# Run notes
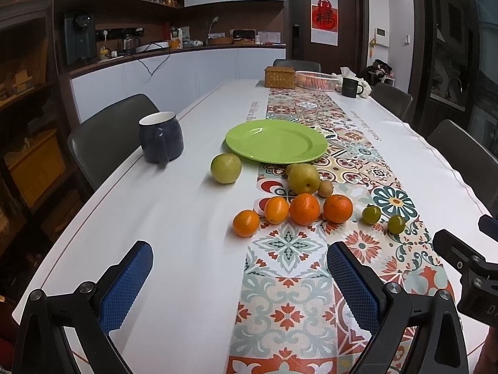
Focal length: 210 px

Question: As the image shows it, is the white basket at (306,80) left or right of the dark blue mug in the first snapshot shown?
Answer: Right.

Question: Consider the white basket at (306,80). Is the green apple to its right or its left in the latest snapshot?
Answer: Left.

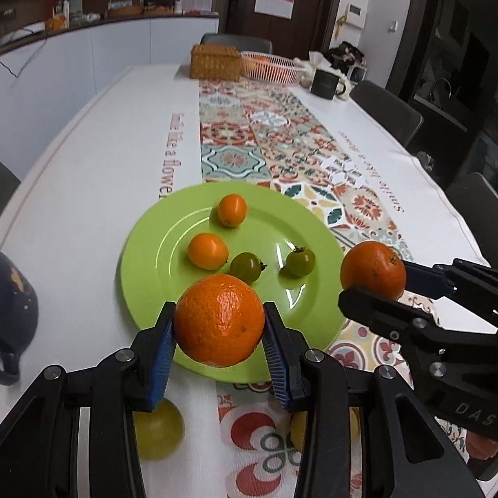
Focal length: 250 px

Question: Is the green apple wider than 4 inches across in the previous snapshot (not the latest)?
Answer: No.

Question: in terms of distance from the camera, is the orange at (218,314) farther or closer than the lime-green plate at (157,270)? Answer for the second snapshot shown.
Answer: Closer.

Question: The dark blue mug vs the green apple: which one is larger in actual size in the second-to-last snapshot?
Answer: The dark blue mug.

